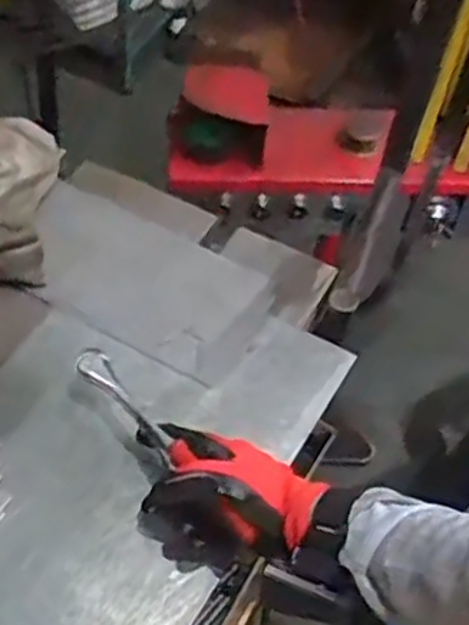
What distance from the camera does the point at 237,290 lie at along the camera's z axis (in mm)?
808

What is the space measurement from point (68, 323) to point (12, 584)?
0.253m

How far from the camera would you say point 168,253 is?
0.805 meters

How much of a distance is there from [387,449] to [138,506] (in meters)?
1.478

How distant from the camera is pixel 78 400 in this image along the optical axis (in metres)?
0.693

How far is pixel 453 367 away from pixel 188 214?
1.196m

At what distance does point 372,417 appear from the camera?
1990mm

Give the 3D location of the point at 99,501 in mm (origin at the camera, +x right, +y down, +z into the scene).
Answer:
(-106, 149, 640)

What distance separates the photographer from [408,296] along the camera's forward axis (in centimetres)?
175.4

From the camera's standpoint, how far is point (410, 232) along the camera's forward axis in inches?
60.91

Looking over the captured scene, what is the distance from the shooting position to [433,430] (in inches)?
78.91

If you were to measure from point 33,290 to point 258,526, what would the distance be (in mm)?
332

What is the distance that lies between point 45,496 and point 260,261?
32.2cm

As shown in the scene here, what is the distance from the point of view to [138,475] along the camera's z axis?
65.4 cm

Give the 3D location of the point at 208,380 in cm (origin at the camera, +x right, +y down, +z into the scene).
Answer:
(-2.3, 6.0, 72.9)

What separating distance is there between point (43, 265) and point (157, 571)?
31.3 centimetres

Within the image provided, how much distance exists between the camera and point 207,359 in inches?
29.12

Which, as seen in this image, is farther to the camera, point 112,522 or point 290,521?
point 112,522

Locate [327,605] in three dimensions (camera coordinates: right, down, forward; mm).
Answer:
(62, 192, 532)
